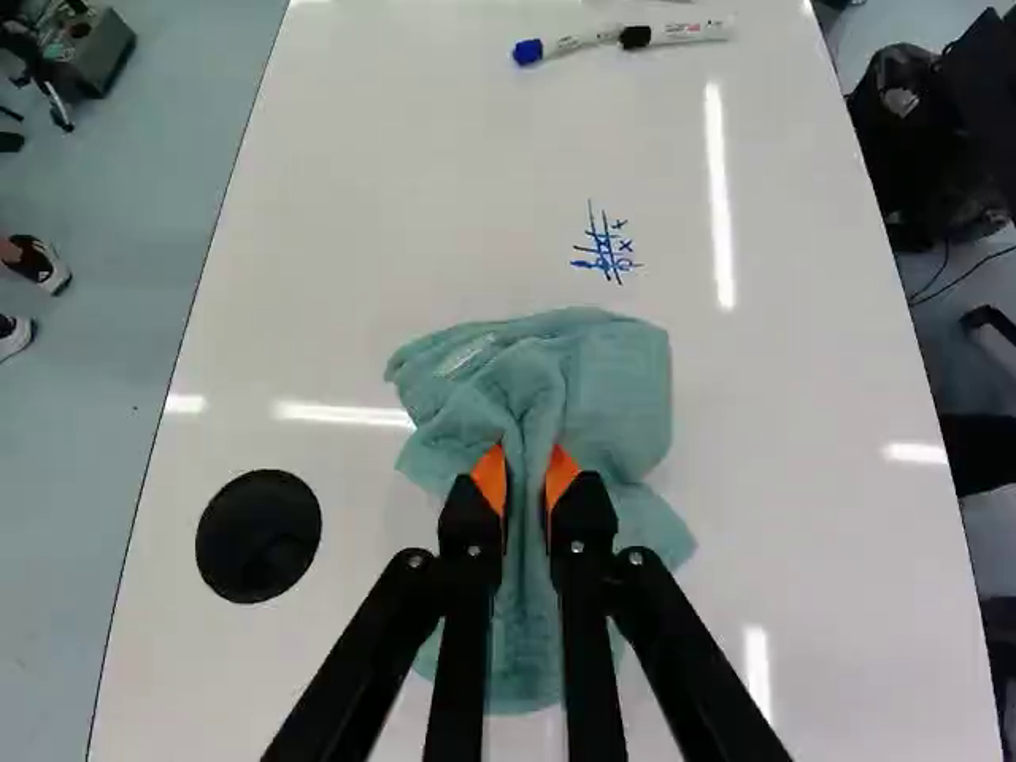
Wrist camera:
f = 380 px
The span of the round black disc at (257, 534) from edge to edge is 91mm.
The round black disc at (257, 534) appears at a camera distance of 269mm.
